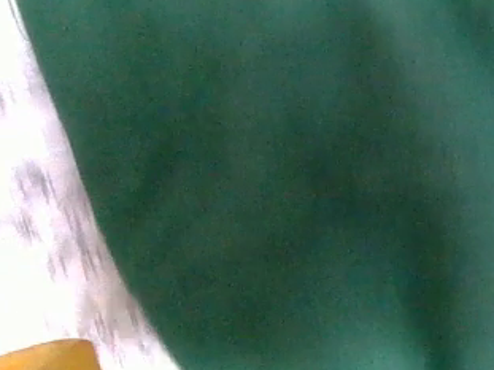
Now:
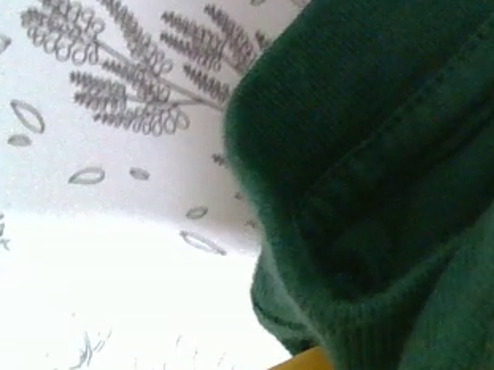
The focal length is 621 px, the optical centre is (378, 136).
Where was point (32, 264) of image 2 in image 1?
out of view
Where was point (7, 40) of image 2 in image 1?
out of view
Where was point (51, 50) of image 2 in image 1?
out of view
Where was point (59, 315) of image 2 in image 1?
out of view
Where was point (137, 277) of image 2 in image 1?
out of view
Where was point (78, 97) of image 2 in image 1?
out of view
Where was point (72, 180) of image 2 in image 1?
out of view
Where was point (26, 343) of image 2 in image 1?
out of view
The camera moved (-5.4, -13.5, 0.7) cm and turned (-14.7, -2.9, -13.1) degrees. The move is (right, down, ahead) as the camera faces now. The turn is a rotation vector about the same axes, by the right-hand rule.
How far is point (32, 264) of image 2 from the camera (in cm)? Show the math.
In image 1: out of view, so can't triangulate
Depth ~ 11.4 cm
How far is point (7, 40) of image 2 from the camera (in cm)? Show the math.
In image 1: out of view, so can't triangulate
Depth ~ 10.5 cm
